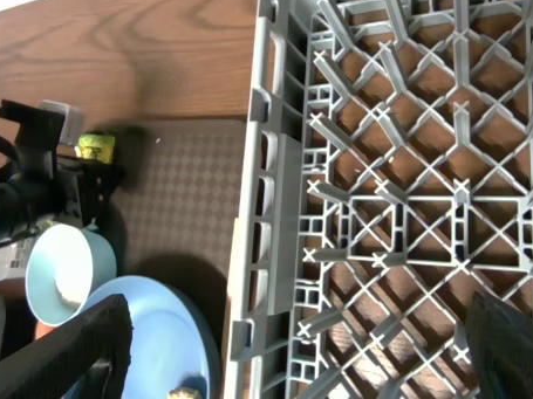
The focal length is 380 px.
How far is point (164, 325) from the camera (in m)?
0.426
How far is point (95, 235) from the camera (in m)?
0.463
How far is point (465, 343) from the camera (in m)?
0.092
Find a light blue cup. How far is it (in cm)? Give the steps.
Position in the image: (73, 256)
Opposite edges: (28, 304), (99, 235)
Apparent size = sqrt((99 - 28)^2 + (304 - 235)^2) = 99 px
Real size ≈ 12.5 cm
Depth = focal length * real size / apparent size = 380 * 12.5 / 99 = 48.0 cm
